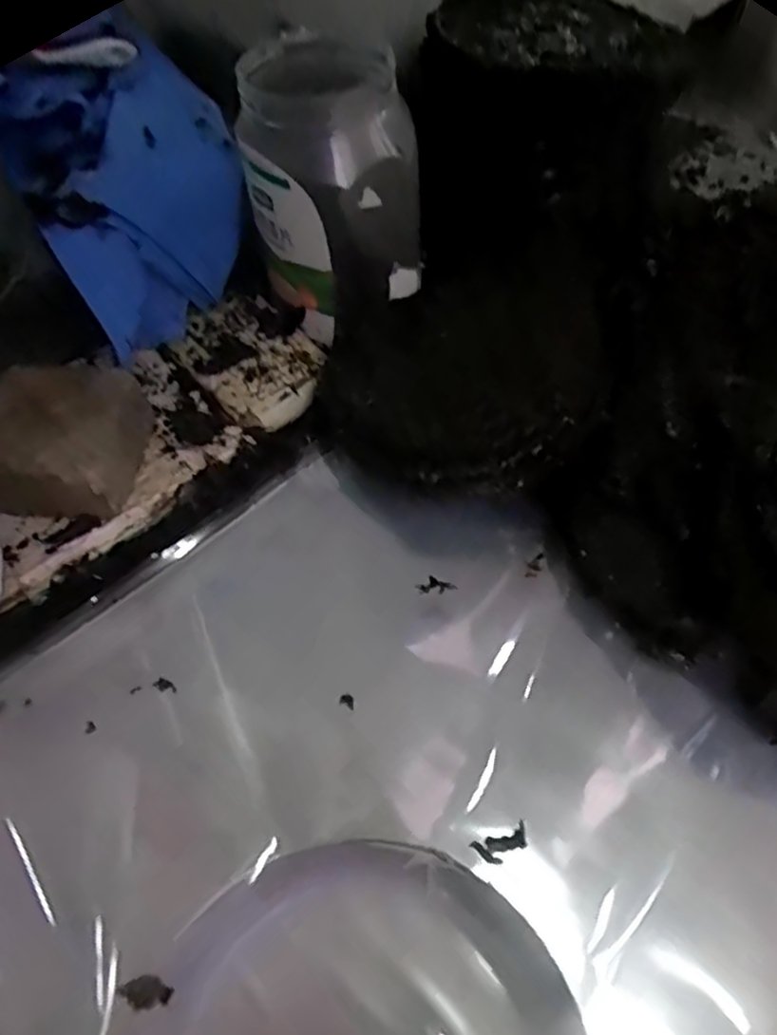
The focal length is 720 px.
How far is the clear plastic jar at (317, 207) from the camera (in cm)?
55.5
